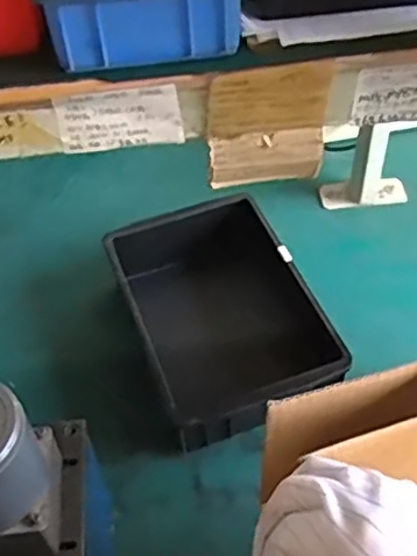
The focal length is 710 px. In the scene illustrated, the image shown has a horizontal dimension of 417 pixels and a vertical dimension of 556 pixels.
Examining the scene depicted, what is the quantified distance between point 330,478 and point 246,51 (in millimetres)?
278

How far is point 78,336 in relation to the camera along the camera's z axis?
0.88 m

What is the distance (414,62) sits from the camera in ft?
1.57

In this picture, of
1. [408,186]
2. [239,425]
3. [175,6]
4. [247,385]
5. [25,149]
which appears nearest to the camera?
[175,6]

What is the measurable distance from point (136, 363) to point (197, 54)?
1.546 feet

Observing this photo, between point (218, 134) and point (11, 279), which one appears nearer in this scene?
point (218, 134)

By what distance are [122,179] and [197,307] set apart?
261mm

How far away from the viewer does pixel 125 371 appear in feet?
2.78

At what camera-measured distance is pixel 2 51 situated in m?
0.48

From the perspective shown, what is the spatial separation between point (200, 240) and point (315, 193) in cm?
22.7

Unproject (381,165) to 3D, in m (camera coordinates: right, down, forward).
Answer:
(0.248, -0.161, 1.021)

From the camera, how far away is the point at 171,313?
0.90 meters

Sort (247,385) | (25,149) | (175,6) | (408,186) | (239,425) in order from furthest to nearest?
(408,186), (247,385), (239,425), (25,149), (175,6)

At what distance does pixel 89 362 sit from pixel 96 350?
18 millimetres

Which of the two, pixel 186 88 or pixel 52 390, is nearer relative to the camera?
pixel 186 88

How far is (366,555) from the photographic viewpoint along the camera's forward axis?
30.6 cm

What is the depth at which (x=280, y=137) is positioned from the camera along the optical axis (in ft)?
1.69

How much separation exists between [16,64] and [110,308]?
0.46 m

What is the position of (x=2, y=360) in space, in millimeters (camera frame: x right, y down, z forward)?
(-248, 99, 847)

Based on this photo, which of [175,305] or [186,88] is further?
[175,305]

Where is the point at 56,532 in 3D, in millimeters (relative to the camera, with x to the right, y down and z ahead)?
(-113, 189, 523)

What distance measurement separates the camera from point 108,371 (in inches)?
33.39

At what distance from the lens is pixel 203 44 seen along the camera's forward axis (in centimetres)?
45.9
